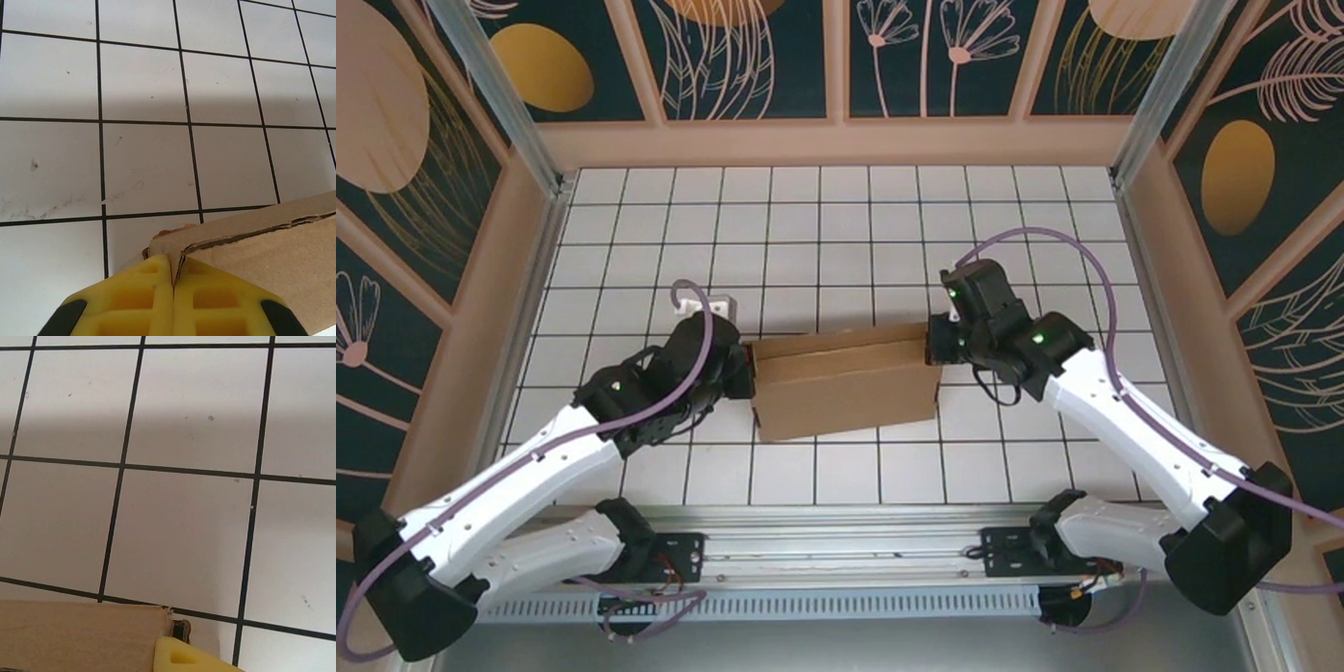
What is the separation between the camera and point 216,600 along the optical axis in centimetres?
25.9

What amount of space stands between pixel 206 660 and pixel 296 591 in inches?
7.50

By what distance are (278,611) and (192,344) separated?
0.208m

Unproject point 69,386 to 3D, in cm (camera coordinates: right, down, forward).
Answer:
(-8.2, -9.7, 31.5)

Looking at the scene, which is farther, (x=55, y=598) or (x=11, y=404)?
(x=11, y=404)

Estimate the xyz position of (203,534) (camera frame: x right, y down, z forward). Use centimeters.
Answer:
(2.5, 2.2, 27.0)

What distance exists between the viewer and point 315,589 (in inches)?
9.81

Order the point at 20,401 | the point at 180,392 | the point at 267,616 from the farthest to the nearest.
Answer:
the point at 20,401, the point at 180,392, the point at 267,616

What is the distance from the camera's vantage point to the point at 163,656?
0.261 ft

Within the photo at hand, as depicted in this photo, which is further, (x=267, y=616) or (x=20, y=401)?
(x=20, y=401)

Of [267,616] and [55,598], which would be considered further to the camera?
[55,598]

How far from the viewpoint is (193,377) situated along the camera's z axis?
0.297 meters

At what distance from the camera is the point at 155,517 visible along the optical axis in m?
0.279

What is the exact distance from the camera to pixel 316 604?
24.7 cm

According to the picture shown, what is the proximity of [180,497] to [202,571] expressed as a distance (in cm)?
5.5

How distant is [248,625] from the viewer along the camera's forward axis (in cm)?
25.2

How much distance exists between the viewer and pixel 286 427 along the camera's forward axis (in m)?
0.275

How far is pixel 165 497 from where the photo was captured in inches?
11.04

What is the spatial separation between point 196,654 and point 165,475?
0.691 ft

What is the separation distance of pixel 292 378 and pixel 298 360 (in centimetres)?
1.5

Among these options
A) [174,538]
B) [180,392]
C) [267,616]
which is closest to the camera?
[267,616]

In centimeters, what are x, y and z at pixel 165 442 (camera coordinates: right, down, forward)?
(-0.3, -4.6, 29.0)

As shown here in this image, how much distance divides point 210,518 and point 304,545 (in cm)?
6.5
